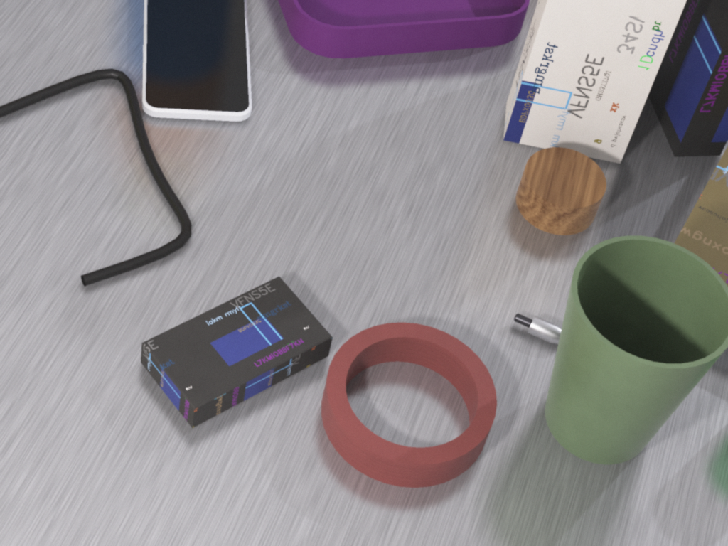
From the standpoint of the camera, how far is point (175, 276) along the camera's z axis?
88.5 centimetres

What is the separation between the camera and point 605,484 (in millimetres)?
835

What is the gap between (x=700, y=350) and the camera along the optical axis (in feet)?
2.657

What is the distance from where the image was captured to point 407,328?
0.855 metres

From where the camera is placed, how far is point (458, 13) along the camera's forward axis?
1081 mm

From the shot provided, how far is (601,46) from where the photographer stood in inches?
36.72

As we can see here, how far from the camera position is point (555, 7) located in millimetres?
914

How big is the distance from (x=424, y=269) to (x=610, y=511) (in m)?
0.194

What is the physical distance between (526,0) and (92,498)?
0.501 metres

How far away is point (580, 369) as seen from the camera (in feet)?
2.581

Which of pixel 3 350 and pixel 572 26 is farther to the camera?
pixel 572 26

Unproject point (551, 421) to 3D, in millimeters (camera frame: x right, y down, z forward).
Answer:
(108, 86, 848)

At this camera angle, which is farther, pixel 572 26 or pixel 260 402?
pixel 572 26

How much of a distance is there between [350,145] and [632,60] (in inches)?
7.56

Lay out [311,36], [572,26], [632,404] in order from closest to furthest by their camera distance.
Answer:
[632,404] → [572,26] → [311,36]

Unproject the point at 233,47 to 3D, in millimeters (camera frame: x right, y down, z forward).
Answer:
(-90, -156, 1012)

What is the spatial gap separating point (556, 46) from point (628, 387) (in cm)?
26.5
